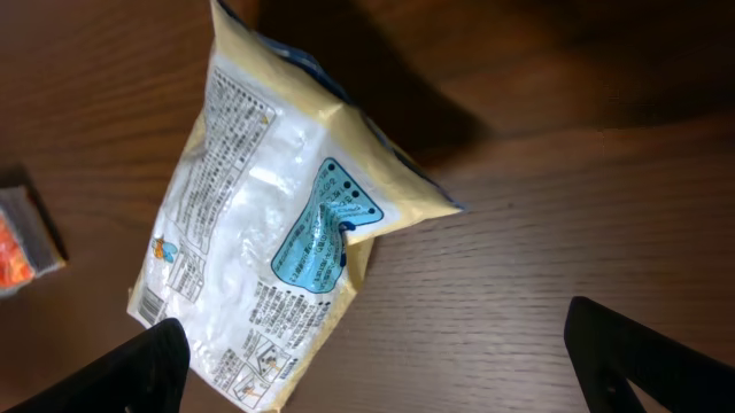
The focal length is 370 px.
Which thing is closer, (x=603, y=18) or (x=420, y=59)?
(x=603, y=18)

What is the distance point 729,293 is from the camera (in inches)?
5.55

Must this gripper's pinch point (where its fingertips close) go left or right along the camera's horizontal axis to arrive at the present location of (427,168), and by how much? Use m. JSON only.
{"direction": "right", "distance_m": 0.030}

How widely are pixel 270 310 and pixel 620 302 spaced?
0.155 metres

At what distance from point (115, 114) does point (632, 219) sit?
292 mm

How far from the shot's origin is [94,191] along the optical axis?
271 millimetres

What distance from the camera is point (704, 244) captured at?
140mm

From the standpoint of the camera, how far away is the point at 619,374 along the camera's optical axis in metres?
0.077

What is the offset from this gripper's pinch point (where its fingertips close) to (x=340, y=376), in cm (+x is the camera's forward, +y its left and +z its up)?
(13.5, 1.4, -7.1)

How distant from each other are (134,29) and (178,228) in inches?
4.93

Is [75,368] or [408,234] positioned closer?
[408,234]

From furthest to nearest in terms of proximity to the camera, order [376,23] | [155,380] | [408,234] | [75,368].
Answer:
[75,368] → [408,234] → [376,23] → [155,380]

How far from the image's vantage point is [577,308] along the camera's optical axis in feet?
0.294

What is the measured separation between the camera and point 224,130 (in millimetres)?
151

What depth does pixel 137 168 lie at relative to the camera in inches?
9.72

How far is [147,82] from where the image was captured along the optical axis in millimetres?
222

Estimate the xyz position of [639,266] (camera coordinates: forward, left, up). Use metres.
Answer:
(0.150, -0.112, -0.025)

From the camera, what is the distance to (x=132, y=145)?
0.242 metres

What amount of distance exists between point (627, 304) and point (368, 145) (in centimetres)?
12.8

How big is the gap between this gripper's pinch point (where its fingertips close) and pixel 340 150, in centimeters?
7.2

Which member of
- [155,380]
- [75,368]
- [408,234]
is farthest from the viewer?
[75,368]

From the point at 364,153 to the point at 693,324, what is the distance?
0.149 m

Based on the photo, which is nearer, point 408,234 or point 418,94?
point 418,94

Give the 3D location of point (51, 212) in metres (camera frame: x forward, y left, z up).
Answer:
(0.301, 0.255, -0.006)

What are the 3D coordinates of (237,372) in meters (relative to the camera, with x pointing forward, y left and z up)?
(0.211, 0.072, -0.096)

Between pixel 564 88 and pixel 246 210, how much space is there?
0.136 metres

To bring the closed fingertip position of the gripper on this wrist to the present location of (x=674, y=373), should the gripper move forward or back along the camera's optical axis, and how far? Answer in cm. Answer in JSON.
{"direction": "back", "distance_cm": 3.3}
